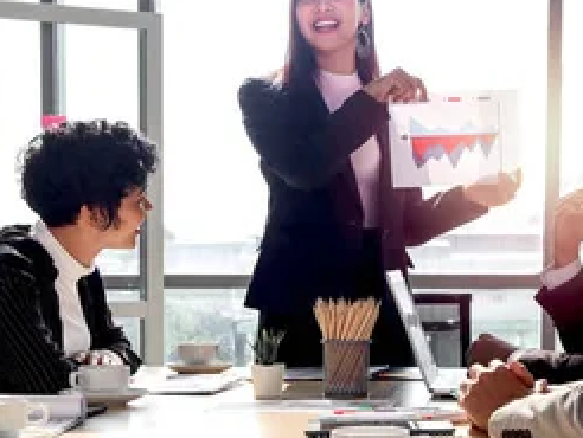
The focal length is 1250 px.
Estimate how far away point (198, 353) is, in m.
2.68
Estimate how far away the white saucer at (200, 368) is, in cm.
264.3
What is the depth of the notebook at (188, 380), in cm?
241.2
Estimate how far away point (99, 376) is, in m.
2.24
